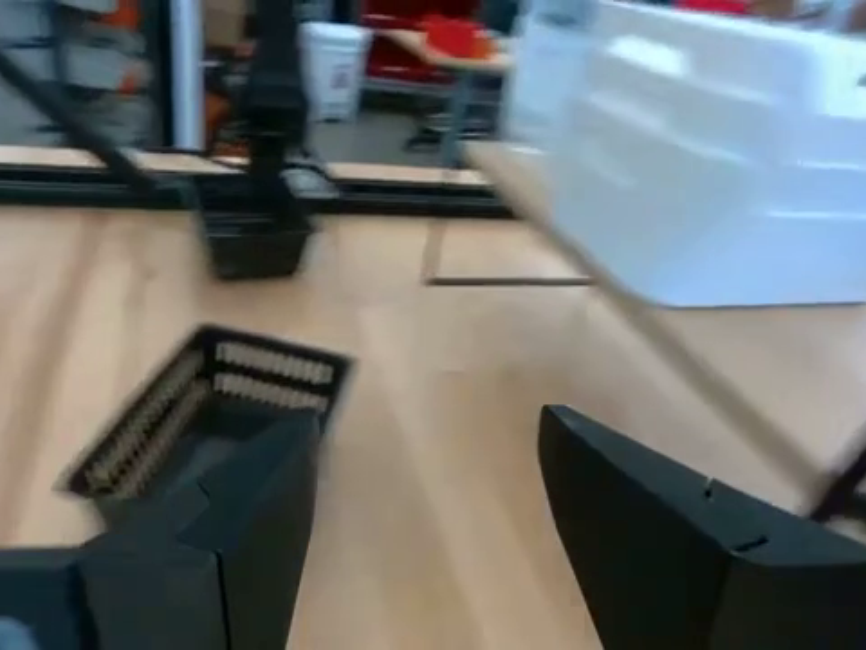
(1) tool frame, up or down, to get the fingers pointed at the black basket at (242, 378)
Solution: down
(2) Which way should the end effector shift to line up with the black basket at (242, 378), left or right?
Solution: left
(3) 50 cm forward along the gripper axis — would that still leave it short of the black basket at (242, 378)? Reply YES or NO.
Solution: NO
